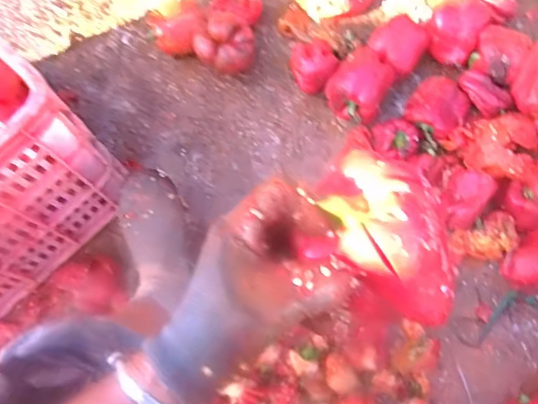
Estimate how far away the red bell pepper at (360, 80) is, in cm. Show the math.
Opposite edges: (377, 52), (337, 115)
True size ≈ 12.1 cm
Size in the image = √((377 − 337)² + (115 − 52)²) = 75 px
Focal length ≈ 510 px
Depth = focal length × true size / size in the image = 510 × 12.1 / 75 = 82.3 cm
